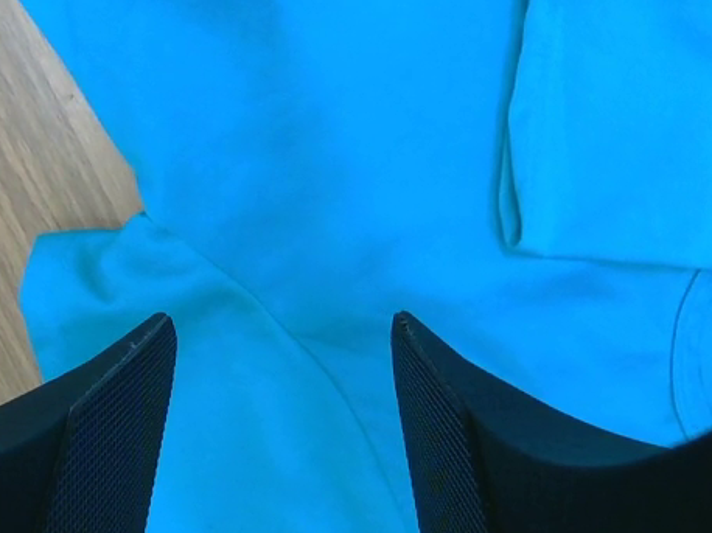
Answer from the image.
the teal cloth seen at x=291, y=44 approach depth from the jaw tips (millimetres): 109
